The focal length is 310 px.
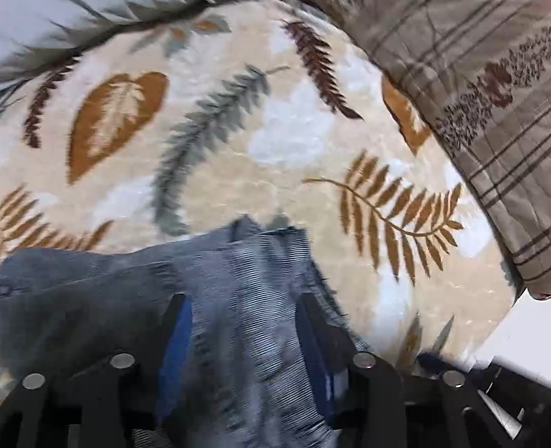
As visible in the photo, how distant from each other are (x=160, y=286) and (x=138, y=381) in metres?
0.118

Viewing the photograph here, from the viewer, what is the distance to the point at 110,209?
0.259 m

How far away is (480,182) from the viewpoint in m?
0.307

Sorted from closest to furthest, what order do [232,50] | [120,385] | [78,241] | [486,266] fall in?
[120,385]
[78,241]
[486,266]
[232,50]

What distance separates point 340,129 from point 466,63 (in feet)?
0.672

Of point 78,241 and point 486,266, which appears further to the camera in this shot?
point 486,266

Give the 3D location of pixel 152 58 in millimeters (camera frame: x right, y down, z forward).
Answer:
(-160, -224, 347)

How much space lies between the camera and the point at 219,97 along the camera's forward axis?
329 mm

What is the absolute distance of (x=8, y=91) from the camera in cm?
28.7

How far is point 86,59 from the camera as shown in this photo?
325 mm

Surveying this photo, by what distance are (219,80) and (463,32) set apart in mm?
333

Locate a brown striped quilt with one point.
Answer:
[510,94]

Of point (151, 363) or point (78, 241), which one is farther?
point (78, 241)

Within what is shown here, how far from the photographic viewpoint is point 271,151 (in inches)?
12.06

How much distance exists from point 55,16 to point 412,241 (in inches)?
19.85

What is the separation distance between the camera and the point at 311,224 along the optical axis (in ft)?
0.908

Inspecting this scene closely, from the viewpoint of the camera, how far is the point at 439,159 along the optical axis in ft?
1.095

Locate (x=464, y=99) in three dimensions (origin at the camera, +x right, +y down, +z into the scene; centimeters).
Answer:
(24.1, -15.3, 31.0)
